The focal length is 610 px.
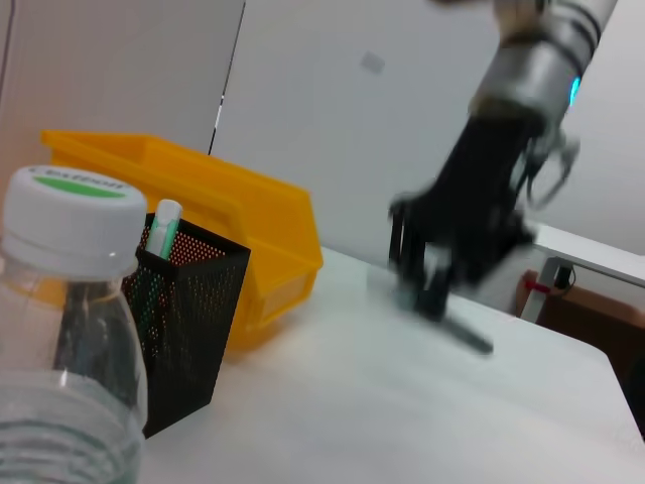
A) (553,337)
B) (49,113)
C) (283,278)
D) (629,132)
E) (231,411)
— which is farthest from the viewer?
(629,132)

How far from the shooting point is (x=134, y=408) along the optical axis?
165mm

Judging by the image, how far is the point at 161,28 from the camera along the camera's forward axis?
719 mm

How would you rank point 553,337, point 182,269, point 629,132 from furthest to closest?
point 629,132 → point 553,337 → point 182,269

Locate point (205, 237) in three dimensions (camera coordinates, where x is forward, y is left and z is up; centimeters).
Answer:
(39.3, 7.1, 0.5)

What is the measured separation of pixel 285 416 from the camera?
420 millimetres

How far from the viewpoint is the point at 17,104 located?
1.816 ft

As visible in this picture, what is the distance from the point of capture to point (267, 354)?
0.501 meters

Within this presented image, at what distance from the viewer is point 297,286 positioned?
1.767ft

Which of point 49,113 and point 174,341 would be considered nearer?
point 174,341

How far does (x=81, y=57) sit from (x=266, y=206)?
23.9 centimetres

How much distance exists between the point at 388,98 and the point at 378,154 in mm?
78

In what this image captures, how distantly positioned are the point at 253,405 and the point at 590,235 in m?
2.397

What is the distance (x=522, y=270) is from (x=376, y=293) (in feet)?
6.697

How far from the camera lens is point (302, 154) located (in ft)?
2.937

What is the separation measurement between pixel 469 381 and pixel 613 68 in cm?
223.7

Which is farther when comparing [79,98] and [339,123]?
[339,123]

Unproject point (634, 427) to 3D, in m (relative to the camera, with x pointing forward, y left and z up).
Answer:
(0.571, -0.294, -0.168)

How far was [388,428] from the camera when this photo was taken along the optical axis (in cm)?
44.5

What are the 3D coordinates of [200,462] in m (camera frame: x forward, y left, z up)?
(0.351, 0.066, -0.124)

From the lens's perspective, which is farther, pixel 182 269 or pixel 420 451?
pixel 420 451

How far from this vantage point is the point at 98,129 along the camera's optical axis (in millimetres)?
669

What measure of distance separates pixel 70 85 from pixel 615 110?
7.612 feet
